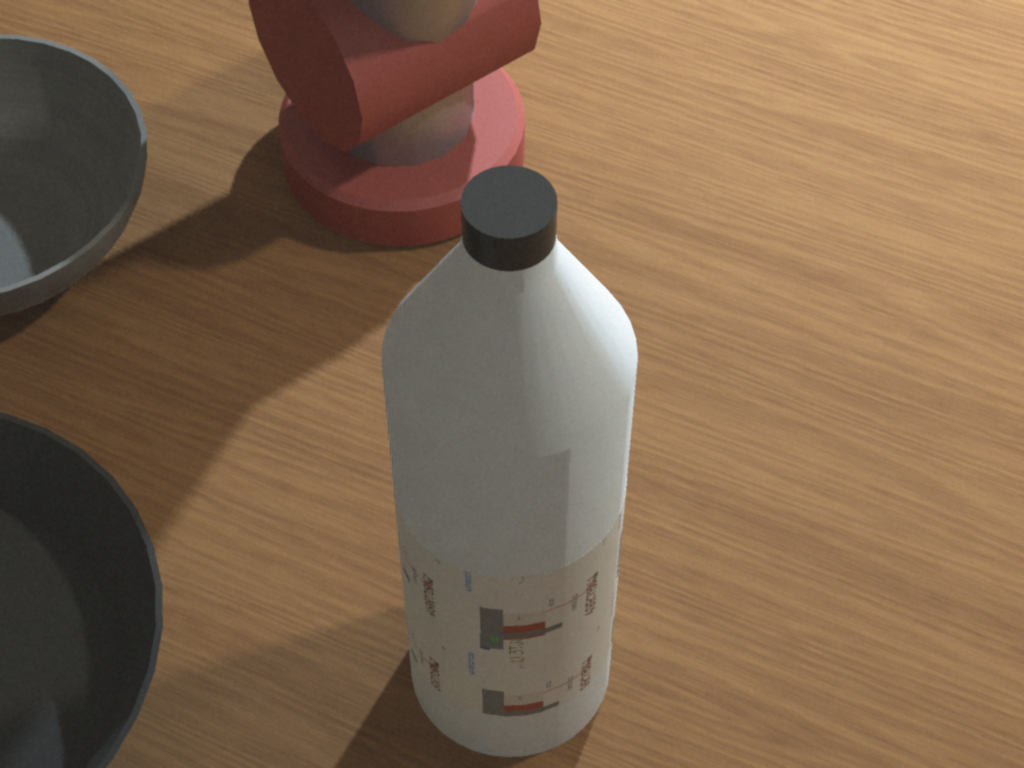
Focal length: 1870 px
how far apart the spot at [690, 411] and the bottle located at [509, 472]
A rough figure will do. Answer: 0.30 meters
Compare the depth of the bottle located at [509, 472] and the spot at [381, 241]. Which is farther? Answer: The spot at [381, 241]
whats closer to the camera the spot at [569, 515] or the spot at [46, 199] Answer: The spot at [569, 515]
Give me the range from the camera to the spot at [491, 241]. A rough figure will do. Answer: 0.57 meters
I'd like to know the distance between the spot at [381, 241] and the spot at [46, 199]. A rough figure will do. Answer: 0.18 meters
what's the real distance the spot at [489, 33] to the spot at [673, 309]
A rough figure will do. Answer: 0.17 meters
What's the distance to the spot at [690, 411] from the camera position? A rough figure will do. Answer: 0.91 meters
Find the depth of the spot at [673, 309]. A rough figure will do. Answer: 0.95 meters
